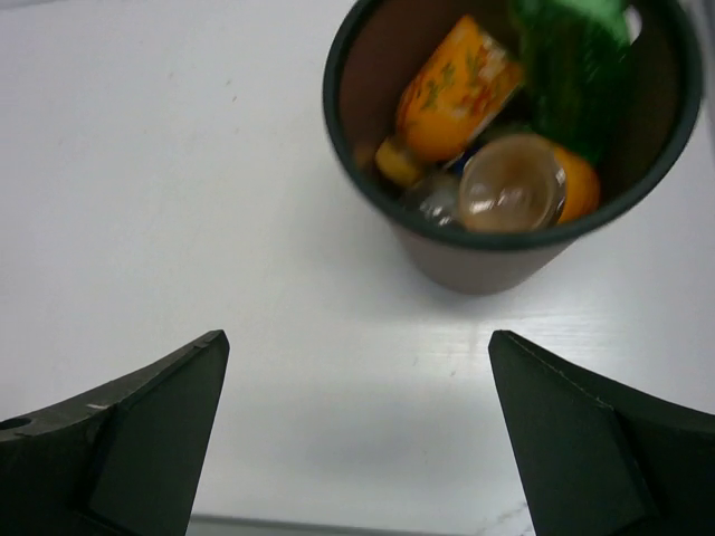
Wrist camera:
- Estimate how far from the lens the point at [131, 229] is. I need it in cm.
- ~54.8 cm.
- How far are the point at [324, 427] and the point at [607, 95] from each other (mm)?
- ~374 mm.
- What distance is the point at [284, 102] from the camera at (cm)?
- ~54.5 cm.
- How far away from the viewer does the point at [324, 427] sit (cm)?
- ~44.7 cm.
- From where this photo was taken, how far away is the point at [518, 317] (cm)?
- ~43.3 cm.
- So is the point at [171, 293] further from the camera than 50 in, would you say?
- No.
